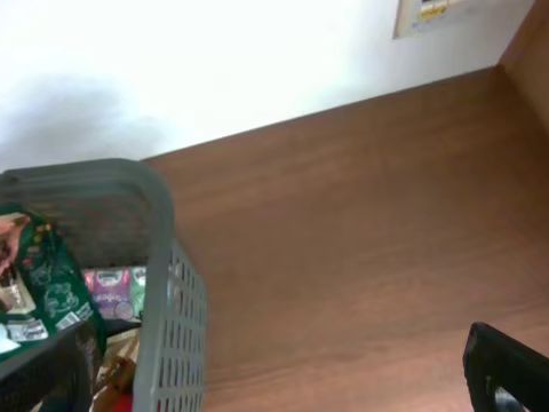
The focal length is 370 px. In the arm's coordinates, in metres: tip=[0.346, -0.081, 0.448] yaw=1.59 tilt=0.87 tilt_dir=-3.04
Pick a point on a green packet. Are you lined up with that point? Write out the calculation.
Green packet: at (5, 295)
Spot straight below the gripper: (316, 372)
Error right in the image: about -0.328 m
Error up in the image: about 0.068 m
Image right, in the arm's axes = (cos(yaw), sin(yaw)) = (cos(1.59), sin(1.59)) = (-0.019, 1.000)
Image up, in the arm's axes = (-sin(yaw), cos(yaw)) = (-1.000, -0.019)
Move = error right * image right + error up * image up = -0.328 * (-0.019, 1.000) + 0.068 * (-1.000, -0.019) = (-0.062, -0.329) m
Goal = tip + move = (0.346, -0.081) + (-0.062, -0.329) = (0.284, -0.410) m
Length of the move = sqrt((-0.062)^2 + (-0.329)^2) = 0.335 m
Lined up (within 0.02 m)? 0.335 >= 0.02, so no
